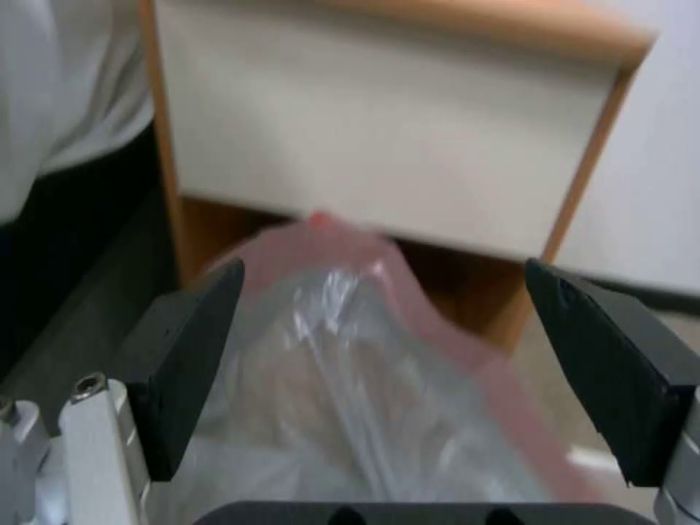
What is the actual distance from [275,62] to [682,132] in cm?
72.2

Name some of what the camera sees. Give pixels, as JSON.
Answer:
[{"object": "bag", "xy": [364, 387]}]

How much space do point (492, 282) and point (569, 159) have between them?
17.7cm

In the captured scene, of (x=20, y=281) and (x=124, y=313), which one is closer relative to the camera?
(x=20, y=281)

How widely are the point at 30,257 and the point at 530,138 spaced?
17.55 inches

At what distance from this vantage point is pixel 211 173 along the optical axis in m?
0.335

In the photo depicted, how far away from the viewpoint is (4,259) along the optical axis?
0.290 meters

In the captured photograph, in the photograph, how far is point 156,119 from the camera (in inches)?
12.36

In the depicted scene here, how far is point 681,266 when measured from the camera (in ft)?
2.443

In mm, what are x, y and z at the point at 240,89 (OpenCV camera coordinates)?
(-93, -109, 297)

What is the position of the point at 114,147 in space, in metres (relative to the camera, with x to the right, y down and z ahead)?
(-0.237, -0.086, 0.352)

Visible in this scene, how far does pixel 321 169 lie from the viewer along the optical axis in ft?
1.069

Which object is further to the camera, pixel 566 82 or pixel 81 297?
pixel 81 297

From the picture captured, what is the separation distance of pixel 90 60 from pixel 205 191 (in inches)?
5.10

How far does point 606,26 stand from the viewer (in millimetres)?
256

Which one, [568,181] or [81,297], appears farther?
[81,297]

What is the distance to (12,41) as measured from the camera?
0.246 metres

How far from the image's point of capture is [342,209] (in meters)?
0.344
